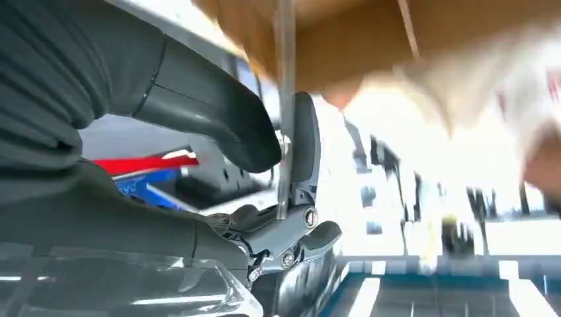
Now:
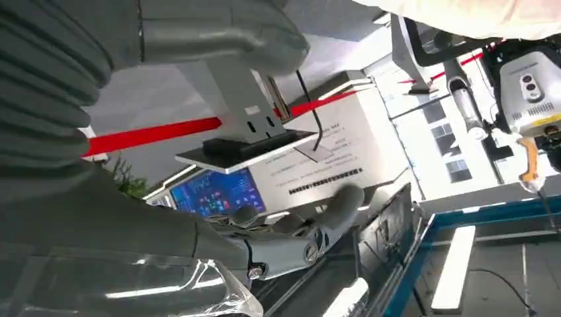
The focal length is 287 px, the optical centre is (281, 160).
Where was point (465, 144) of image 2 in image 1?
[385, 211]
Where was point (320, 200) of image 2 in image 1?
hidden
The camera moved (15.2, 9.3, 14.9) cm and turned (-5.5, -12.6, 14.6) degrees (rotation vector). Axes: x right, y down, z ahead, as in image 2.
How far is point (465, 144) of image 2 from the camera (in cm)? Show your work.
Match in image 1: (385, 211)
Lens distortion: small
Corrected for the turn = (385, 211) rotated by (5.5, 12.6, -14.6) degrees = (469, 148)
Parallax in x = 469 - 465 = 4 px, too small to triangulate
Estimated depth ≈ 538.6 cm
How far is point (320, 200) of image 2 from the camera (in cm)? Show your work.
Match in image 1: hidden, so can't triangulate
Estimated depth ≈ 641.2 cm
